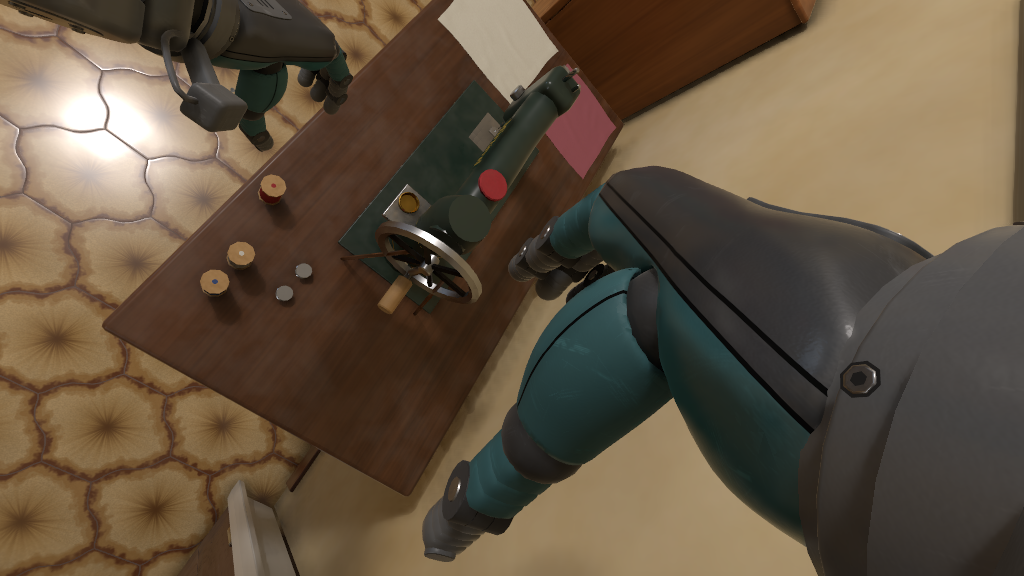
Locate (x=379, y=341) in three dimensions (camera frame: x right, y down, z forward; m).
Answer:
(-0.202, 0.082, 0.691)

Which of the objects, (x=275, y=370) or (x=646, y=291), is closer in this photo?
(x=646, y=291)

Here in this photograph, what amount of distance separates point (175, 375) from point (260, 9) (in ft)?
3.90

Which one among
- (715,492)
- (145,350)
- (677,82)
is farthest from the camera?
(677,82)

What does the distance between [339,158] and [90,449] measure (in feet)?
3.29

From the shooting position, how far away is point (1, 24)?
104.9 centimetres

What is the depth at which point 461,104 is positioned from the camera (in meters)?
0.81

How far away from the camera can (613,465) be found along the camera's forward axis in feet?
1.68

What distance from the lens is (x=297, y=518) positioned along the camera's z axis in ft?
3.53

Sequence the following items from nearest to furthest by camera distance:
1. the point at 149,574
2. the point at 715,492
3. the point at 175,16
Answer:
1. the point at 175,16
2. the point at 715,492
3. the point at 149,574

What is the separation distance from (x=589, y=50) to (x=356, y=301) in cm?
81.8

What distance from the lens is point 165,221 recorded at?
118.3cm

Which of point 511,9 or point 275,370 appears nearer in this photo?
point 275,370

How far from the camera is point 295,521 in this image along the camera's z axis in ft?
3.52

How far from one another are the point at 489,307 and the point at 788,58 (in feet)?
2.26

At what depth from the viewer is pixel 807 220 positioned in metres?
0.07

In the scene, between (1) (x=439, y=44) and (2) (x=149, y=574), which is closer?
(1) (x=439, y=44)

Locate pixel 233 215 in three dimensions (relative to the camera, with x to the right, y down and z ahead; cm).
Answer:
(-37.0, -9.6, 60.1)

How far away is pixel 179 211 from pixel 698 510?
137.7cm

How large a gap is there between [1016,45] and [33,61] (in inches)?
70.67

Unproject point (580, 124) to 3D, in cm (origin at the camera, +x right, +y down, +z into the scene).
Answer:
(14.7, -35.2, 97.3)

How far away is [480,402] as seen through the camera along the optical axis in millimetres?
809

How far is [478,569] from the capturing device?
0.56 metres
